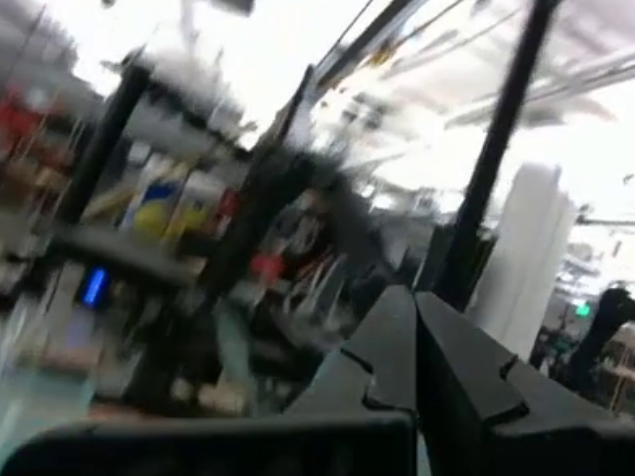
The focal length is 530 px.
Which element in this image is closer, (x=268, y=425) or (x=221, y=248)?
(x=268, y=425)

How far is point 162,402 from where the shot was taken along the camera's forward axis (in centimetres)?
70.4

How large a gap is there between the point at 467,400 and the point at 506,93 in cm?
76.7

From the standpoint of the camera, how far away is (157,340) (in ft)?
2.375

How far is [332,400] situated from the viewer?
6.3cm

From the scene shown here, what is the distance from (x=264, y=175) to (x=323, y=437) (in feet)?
2.234

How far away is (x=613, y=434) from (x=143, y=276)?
88.3 centimetres

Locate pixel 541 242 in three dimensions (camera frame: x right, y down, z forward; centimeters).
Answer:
(179.3, 3.3, 403.5)

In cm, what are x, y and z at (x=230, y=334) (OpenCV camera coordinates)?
(-11.5, 13.0, 73.0)

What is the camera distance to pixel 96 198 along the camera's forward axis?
41.12 inches

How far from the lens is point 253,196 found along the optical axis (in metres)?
0.710

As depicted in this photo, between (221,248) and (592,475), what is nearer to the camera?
(592,475)

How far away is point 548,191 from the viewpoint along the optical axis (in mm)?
4052

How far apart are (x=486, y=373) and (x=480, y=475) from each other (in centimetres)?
1.3

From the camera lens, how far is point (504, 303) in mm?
4067

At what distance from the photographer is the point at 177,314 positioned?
2.368ft

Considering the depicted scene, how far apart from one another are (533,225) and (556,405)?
4364 millimetres

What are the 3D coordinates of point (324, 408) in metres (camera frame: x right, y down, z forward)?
(0.001, 0.020, 0.062)

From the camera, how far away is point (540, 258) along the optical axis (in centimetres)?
402.5

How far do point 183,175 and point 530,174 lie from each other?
363.5cm
